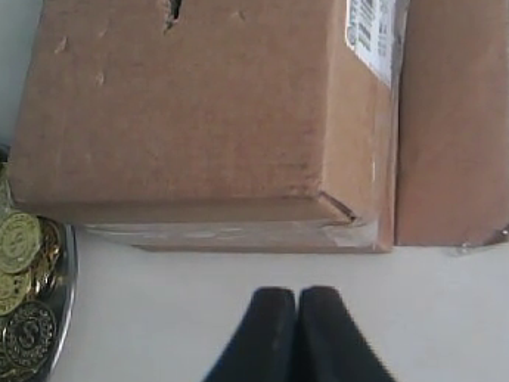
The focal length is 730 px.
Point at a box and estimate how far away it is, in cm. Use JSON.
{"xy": [208, 108], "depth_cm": 26.2}
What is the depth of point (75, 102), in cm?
28.6
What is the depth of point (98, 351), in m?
0.36
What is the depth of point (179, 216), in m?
0.27
